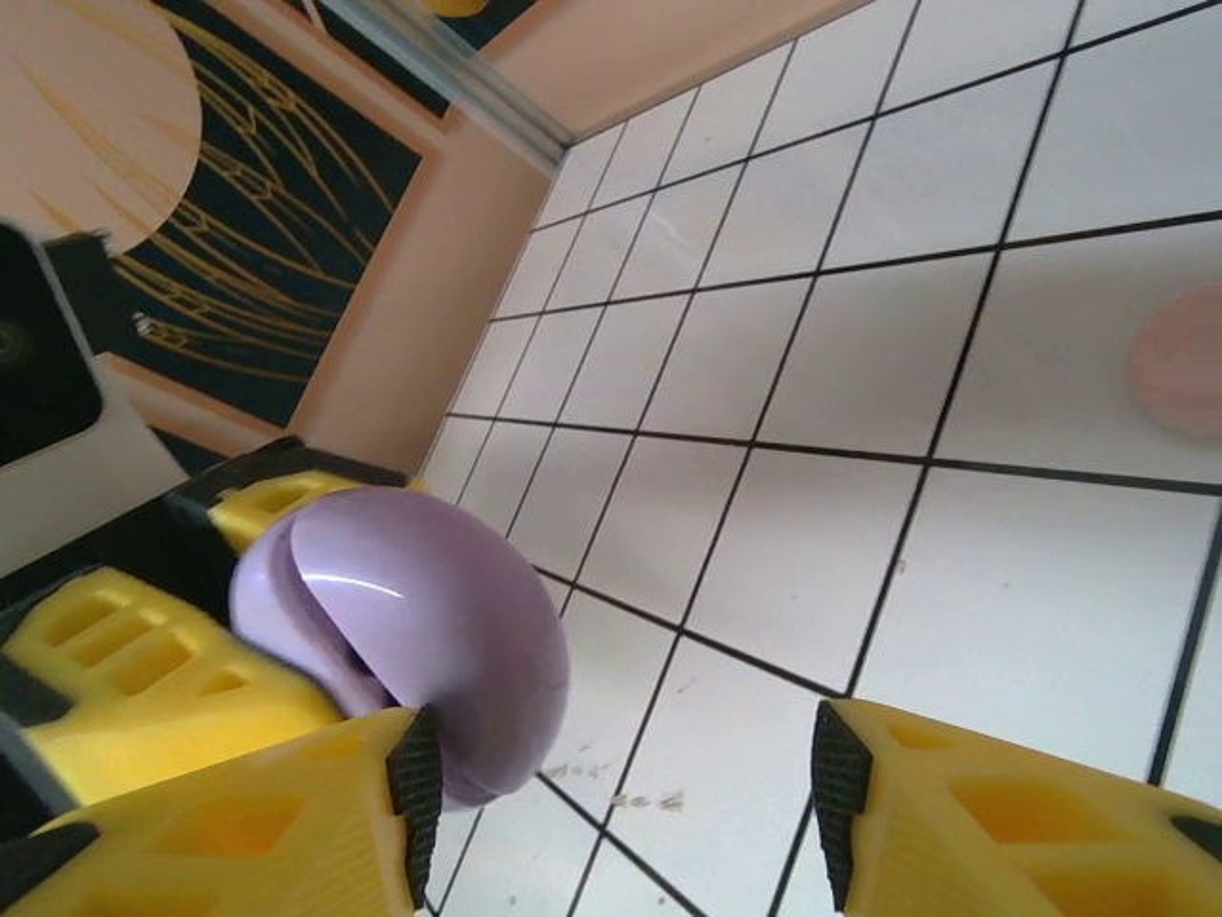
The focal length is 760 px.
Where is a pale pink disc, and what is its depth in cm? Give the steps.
Position in the image: (1177, 363)
Opposite edges: (1174, 298), (1174, 428)
Apparent span = 428 - 298 = 130 px
True span ~ 4.2 cm
Depth = focal length * true span / apparent span = 760 * 4.2 / 130 = 24.6 cm
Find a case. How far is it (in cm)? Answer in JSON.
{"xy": [411, 631], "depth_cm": 9.4}
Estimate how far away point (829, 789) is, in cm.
8.7
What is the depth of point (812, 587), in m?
0.321
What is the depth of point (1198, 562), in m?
0.220
